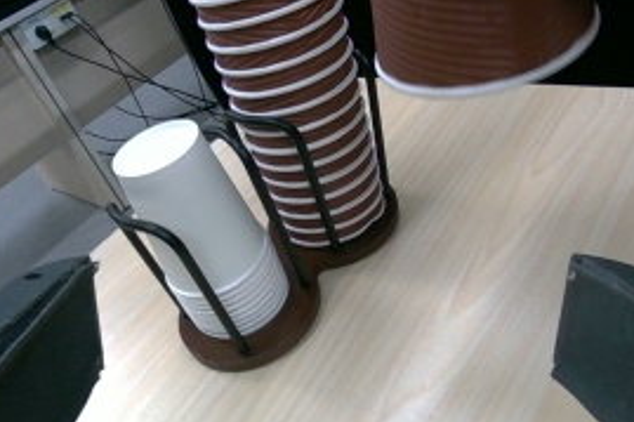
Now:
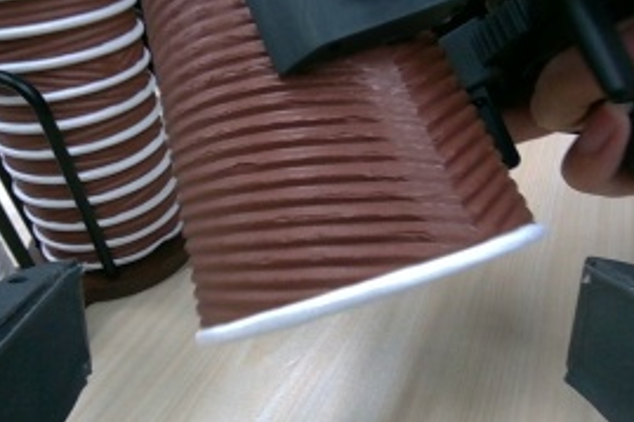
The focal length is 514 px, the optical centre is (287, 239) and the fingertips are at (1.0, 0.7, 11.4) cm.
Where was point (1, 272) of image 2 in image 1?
[272, 253]
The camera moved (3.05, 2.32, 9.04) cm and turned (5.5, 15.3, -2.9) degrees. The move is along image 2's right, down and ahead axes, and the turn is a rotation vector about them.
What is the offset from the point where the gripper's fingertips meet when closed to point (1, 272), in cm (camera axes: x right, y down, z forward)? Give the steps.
Match in image 1: (272, 253)
Lens distortion: small
Without the rotation = (272, 253) rotated by (-5.5, -15.3, 2.9) degrees = (127, 300)
Parallax in x = 127 − 1 = 126 px
Pixels from centre = 127 − 287 = -160 px
Depth = (focal length × move right − pixels from centre × move ahead) / parallax = (514 × 3.05 − (-160) × 9.04) / 126 = (1567.7 − (-1446.4)) / 126 = 3014.1 / 126 = 23.9 cm
Right of the camera ≈ -13.4 cm
Down from the camera ≈ 1.6 cm
From the fingertips = (right, down, depth) − fingertips = (-13.4, 1.6, 23.9) − (1.0, 0.7, 11.4) = (-14.4, 0.9, 12.5) cm
Between the fingers? no
